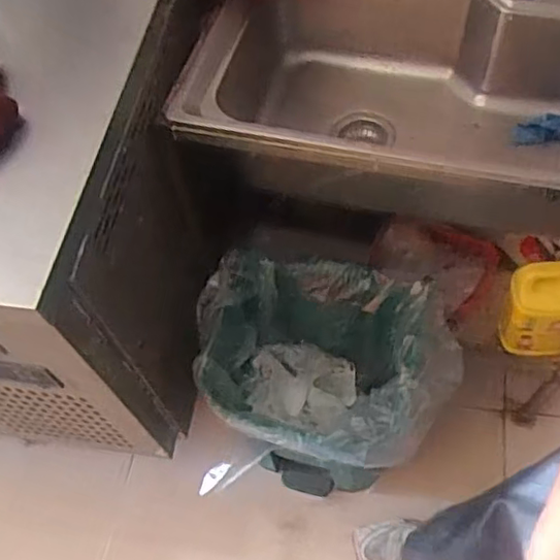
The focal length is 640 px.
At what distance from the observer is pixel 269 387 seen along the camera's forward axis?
117.6 cm

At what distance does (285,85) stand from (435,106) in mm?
264

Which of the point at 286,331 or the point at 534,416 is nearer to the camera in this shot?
the point at 286,331

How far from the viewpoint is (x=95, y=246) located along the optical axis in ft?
2.54

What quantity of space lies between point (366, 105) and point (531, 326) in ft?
1.56

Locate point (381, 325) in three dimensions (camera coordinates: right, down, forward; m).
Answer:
(0.180, 0.081, 1.137)

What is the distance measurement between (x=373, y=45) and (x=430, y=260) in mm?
398

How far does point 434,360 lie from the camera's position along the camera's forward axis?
1057mm

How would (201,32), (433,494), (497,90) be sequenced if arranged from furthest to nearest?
(433,494) → (497,90) → (201,32)

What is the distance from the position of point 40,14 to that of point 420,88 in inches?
25.40

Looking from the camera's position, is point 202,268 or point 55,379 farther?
point 202,268

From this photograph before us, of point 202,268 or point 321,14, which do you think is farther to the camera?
point 202,268

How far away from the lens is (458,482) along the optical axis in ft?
4.50

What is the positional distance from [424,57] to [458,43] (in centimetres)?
6.2

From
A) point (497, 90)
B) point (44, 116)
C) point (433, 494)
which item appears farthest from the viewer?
point (433, 494)

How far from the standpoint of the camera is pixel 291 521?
1.33 metres

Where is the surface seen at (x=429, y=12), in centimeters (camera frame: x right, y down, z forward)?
(24.9, -44.4, 107.5)

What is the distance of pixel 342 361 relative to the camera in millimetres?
1177

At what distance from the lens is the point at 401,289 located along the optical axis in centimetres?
110.4

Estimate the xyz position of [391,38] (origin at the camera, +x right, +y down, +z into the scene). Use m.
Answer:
(0.196, -0.424, 1.136)

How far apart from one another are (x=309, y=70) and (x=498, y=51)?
0.34 m

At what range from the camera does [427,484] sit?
137.1cm

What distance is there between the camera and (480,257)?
1198mm
